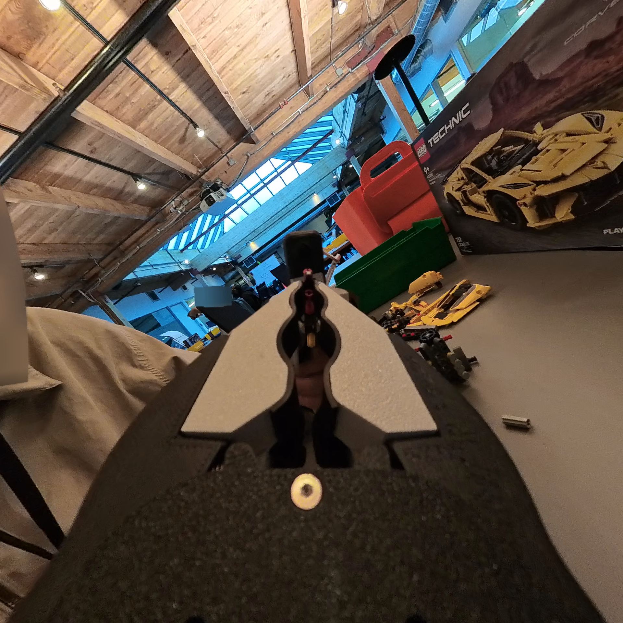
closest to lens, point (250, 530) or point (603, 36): Point (250, 530)
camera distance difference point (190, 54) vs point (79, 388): 2.6 metres
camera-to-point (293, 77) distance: 4.3 metres
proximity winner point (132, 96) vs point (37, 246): Point (132, 96)
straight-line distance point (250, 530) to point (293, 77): 5.8 metres
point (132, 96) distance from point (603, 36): 4.2 metres
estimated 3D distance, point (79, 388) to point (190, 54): 4.1 metres
